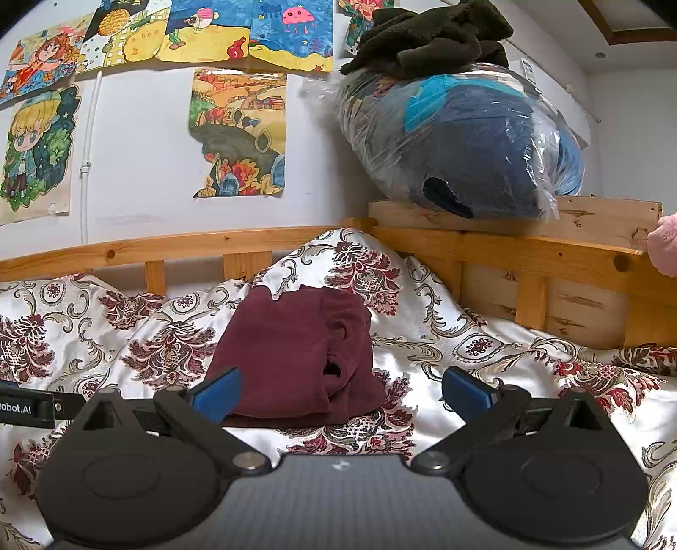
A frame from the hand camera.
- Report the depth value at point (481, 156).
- 390 millimeters
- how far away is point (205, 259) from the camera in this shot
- 695 millimeters
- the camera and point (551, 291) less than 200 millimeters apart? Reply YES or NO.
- NO
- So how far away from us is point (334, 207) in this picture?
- 869 millimeters
